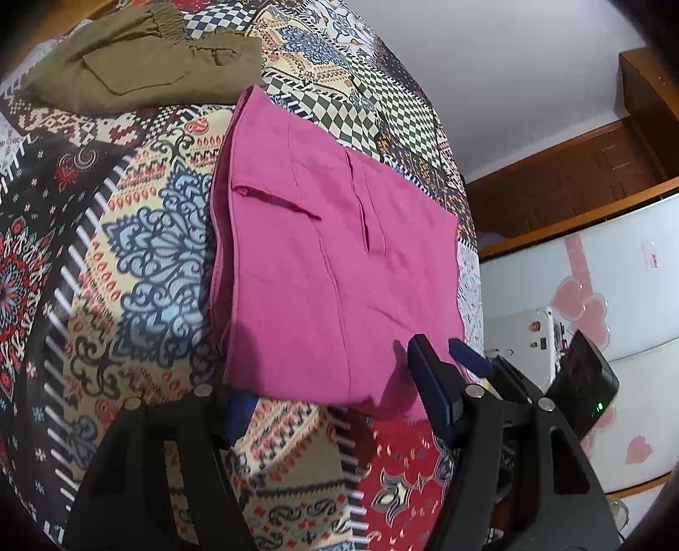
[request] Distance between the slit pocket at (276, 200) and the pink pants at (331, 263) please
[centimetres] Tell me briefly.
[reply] Just about 4.3 centimetres.
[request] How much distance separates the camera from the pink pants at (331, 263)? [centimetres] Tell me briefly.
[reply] Roughly 13.4 centimetres.
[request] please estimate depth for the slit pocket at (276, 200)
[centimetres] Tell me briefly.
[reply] Depth: 12.7 centimetres.
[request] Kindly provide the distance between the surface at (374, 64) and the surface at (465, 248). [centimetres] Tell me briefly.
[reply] About 43.2 centimetres apart.
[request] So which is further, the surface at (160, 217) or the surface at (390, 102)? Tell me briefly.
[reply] The farther one is the surface at (390, 102).
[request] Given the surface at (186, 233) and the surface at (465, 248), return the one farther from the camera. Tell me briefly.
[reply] That would be the surface at (465, 248).
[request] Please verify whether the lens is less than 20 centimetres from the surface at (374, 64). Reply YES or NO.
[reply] NO
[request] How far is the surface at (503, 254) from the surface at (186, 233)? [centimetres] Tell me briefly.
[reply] Somewhere around 152.6 centimetres.
